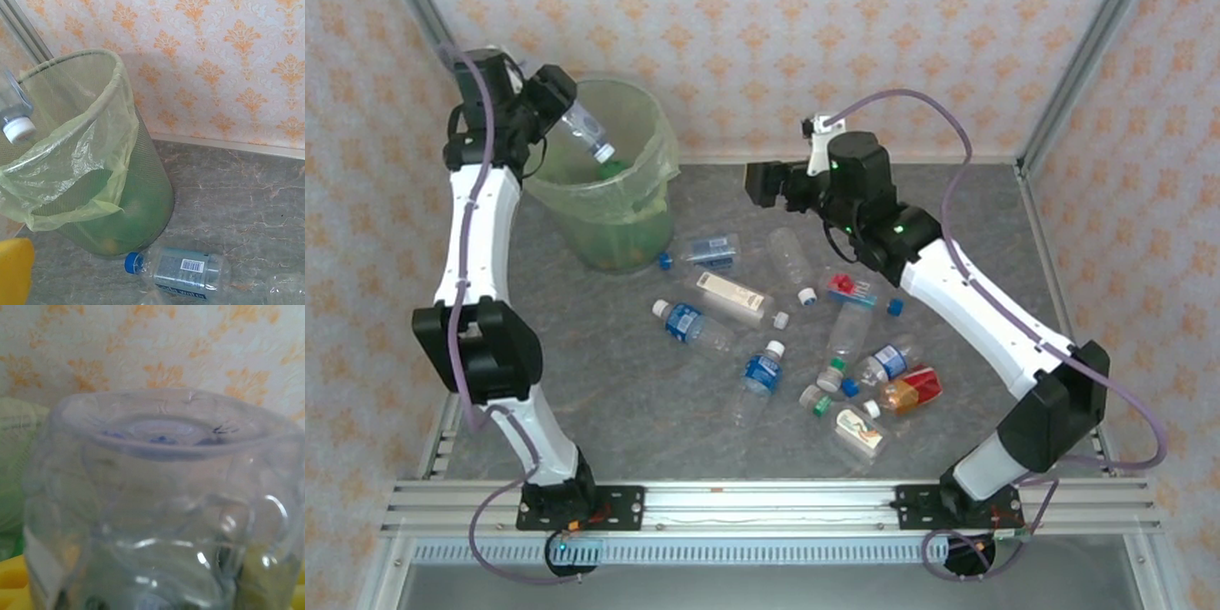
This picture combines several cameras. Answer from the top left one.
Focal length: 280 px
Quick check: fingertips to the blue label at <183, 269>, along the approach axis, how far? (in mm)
I'd say 199mm.
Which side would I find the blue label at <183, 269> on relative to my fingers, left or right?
Hmm, right.
